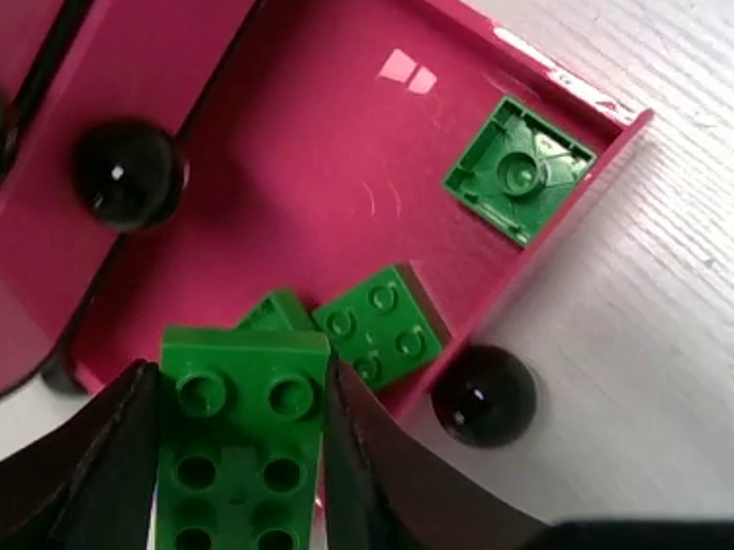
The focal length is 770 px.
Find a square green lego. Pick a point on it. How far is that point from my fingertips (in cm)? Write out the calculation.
Where the fingertips would meet: at (244, 381), depth ~ 14.9 cm
Square green lego: at (521, 165), depth ~ 21.7 cm
Ahead = object depth - fingertip depth = 21.7 - 14.9 = 6.8 cm
Right of the fingertips ~ 7.6 cm
Down from the fingertips ~ -5.4 cm
Distance = sqrt(ahead**2 + right**2 + down**2) = sqrt(6.8**2 + 7.6**2 + (-5.4)**2) = 11.5 cm
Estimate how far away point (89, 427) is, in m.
0.107
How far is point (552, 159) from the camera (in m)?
0.213
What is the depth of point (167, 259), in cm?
29.1
